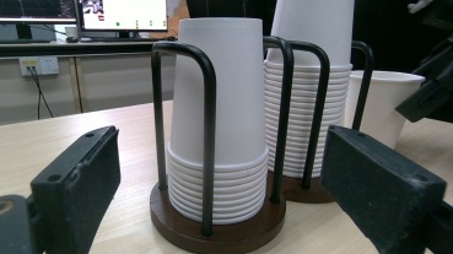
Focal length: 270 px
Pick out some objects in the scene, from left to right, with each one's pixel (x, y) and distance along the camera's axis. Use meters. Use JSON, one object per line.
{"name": "white power outlet", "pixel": [26, 61], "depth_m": 1.303}
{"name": "white power outlet", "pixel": [49, 65], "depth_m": 1.360}
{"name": "black wire cup holder", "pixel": [308, 189], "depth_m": 0.225}

